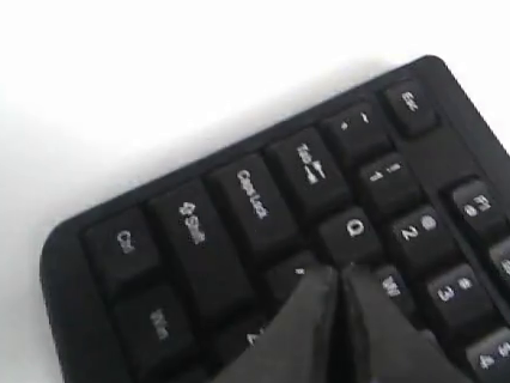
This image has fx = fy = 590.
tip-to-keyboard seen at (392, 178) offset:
1.7cm to the right, then 1.2cm up, then 6.1cm forward
